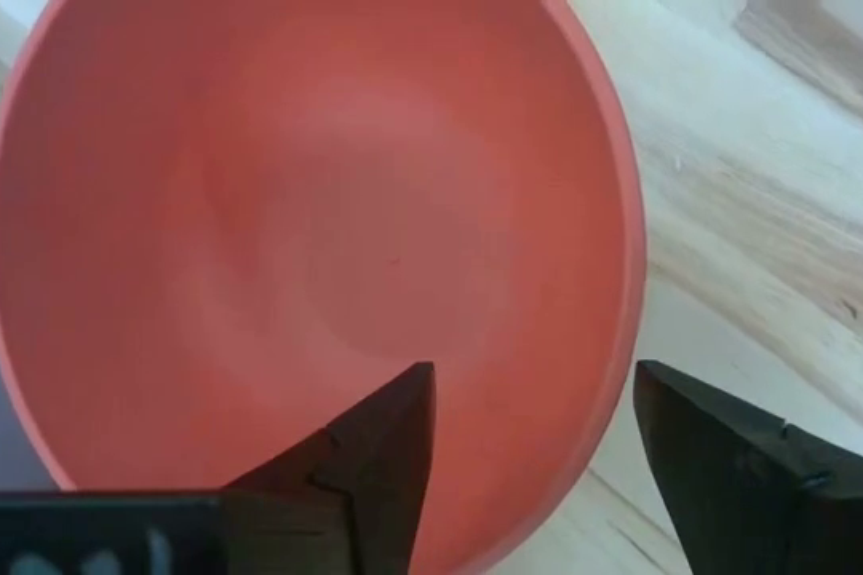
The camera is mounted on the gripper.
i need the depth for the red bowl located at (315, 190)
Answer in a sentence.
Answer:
Measured from the camera, the red bowl is 16.1 cm away.
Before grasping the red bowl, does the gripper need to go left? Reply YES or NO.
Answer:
YES
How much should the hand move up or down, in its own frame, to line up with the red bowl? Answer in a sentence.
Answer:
The TCP, moving up or down in the tool frame to center on the red bowl, needs to go 2.8 cm up.
